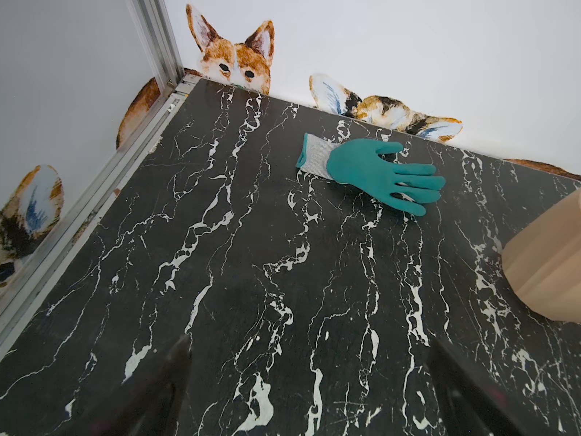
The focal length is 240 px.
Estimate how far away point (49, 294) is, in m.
0.247
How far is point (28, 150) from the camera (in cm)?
27.4
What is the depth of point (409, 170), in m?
0.382
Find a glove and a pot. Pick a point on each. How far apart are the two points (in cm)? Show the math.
Glove: pixel (350, 162), depth: about 36.2 cm
Pot: pixel (563, 274), depth: about 25.5 cm
Gap in the image plane: about 24.5 cm
Depth gap = 36.2 - 25.5 = 10.7 cm
Straight-line distance = sqrt(gap in the image plane^2 + depth gap^2) = sqrt(24.5^2 + 10.7^2) = 26.7 cm
